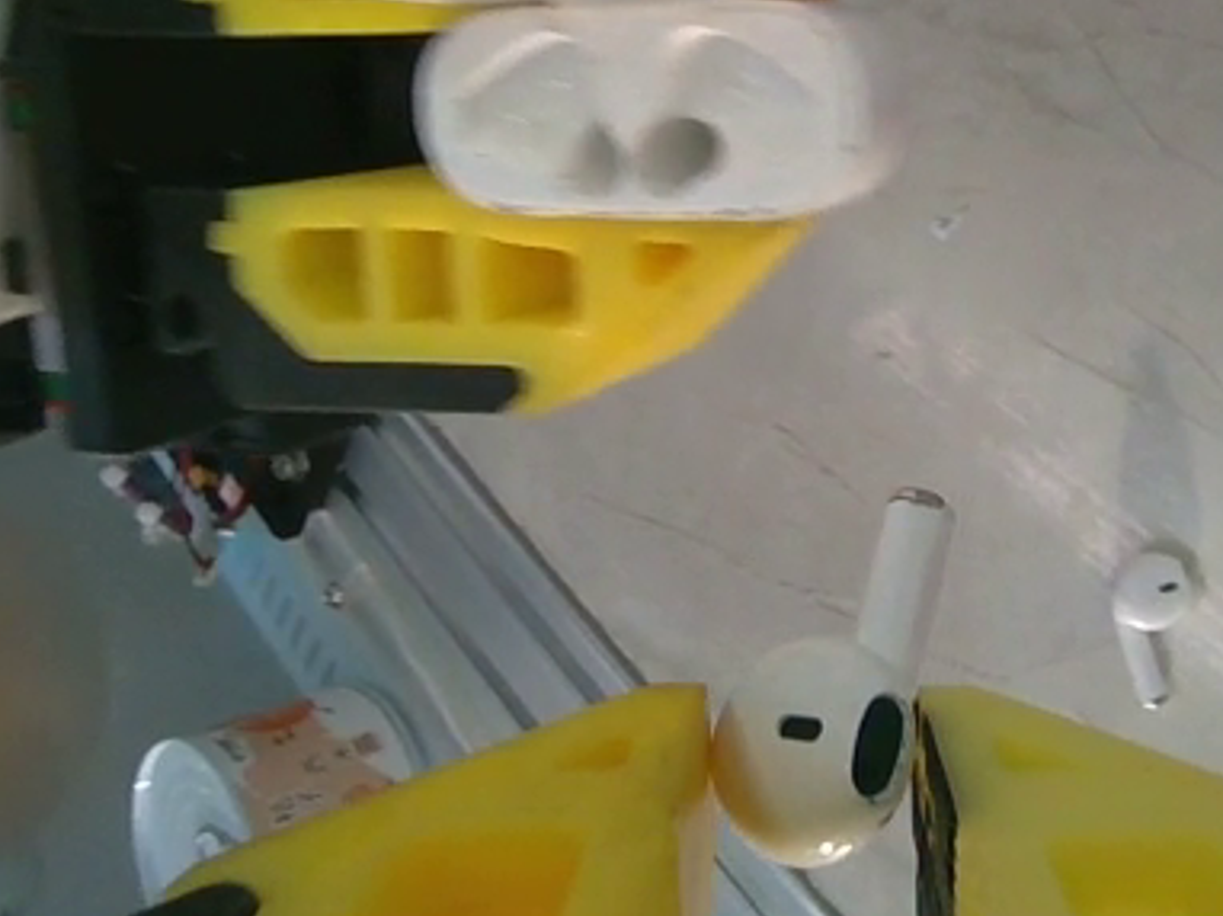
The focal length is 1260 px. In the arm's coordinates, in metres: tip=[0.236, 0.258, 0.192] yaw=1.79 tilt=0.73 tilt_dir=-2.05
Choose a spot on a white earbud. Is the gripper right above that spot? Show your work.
White earbud: pixel (808, 741)
Going straight down, the gripper lands at: (812, 751)
Error right in the image: about 0.001 m
Error up in the image: about 0.001 m
Image right, in the arm's axes = (cos(yaw), sin(yaw)) = (cos(1.79), sin(1.79)) = (-0.217, 0.976)
Image up, in the arm's axes = (-sin(yaw), cos(yaw)) = (-0.976, -0.217)
Move = error right * image right + error up * image up = 0.001 * (-0.217, 0.976) + 0.001 * (-0.976, -0.217) = (-0.001, 0.001) m
New position = tip + move = (0.236, 0.258) + (-0.001, 0.001) = (0.235, 0.259) m
Length of the move = sqrt((-0.001)^2 + 0.001^2) = 0.001 m
Lined up (within 0.02 m)? 0.001 < 0.02, so yes
